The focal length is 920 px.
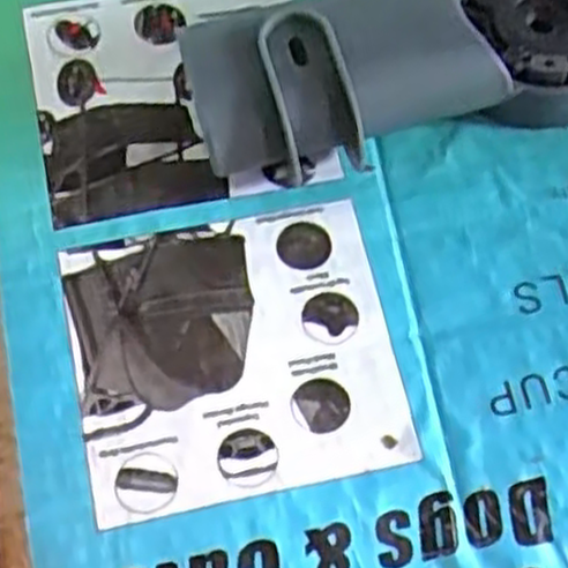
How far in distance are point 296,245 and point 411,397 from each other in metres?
0.068

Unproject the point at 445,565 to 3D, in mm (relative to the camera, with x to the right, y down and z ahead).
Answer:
(51, 88, 281)

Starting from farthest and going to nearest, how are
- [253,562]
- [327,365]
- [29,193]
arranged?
[29,193]
[327,365]
[253,562]

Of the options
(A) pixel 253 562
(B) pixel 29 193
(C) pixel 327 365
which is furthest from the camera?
(B) pixel 29 193

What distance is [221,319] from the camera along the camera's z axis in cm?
31.5

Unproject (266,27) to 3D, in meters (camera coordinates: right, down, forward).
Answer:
(-0.006, -0.087, 0.320)

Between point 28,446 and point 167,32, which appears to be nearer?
point 28,446

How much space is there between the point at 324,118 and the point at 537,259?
9.0 centimetres

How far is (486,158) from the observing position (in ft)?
1.112

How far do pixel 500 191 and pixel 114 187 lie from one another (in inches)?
5.52

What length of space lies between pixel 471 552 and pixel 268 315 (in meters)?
0.104

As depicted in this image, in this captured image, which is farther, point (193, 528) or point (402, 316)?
point (402, 316)

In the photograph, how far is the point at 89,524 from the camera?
0.936 feet

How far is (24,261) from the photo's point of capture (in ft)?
1.080

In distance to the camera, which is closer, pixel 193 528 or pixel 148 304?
pixel 193 528

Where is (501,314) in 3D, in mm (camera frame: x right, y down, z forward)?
(75, 10, 315)

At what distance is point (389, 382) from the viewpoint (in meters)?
0.307

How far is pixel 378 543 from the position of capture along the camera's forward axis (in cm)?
28.5

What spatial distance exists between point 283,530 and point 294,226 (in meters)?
0.109

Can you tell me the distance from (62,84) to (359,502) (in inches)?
7.56

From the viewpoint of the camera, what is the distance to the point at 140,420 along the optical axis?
0.987 ft

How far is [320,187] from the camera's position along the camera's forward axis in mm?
342

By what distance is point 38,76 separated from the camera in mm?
359
